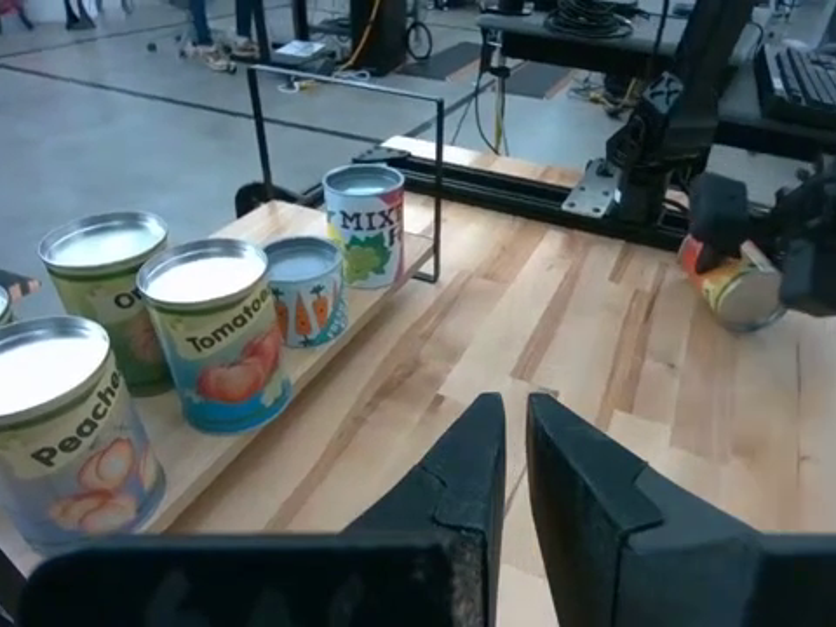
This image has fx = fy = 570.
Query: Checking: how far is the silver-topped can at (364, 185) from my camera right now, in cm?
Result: 45.3
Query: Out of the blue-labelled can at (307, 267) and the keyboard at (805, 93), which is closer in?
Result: blue-labelled can
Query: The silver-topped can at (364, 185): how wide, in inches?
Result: 2.3
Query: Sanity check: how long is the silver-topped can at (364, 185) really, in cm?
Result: 10.2
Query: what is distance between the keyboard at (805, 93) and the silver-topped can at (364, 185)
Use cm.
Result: 79.3
